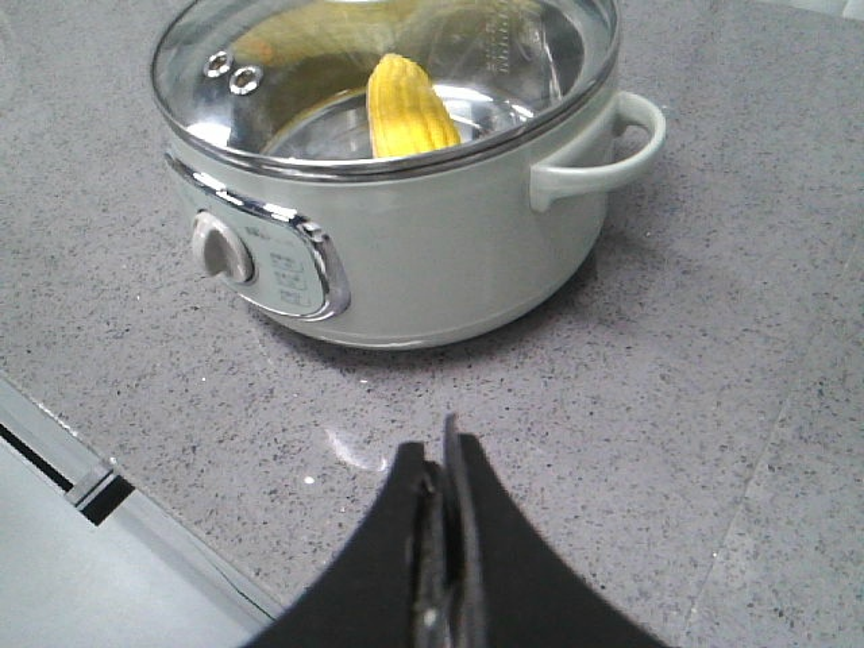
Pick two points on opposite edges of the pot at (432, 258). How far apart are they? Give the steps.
Physical span ≈ 21.5 cm
Edges: (174, 174), (640, 174)
Apparent span = 640 − 174 = 466 px
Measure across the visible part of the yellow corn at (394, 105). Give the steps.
Physical span ≈ 4.3 cm
Edges: (368, 111), (439, 96)
Apparent span = √((439 − 368)² + (111 − 96)²) = 73 px
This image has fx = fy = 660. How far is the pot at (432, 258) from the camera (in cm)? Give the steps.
Distance from the camera = focal length × physical span / apparent span = 660 × 21.5 / 466 = 30.5 cm
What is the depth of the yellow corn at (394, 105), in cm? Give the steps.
Distance from the camera = focal length × physical span / apparent span = 660 × 4.3 / 73 = 38.9 cm
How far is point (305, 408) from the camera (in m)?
0.363
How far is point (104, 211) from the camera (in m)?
0.492
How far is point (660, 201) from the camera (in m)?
0.446
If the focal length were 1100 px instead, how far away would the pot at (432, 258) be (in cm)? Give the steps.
Distance from the camera = focal length × physical span / apparent span = 1100 × 21.5 / 466 = 50.8 cm
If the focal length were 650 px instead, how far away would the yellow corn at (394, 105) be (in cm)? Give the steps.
Distance from the camera = focal length × physical span / apparent span = 650 × 4.3 / 73 = 38.3 cm
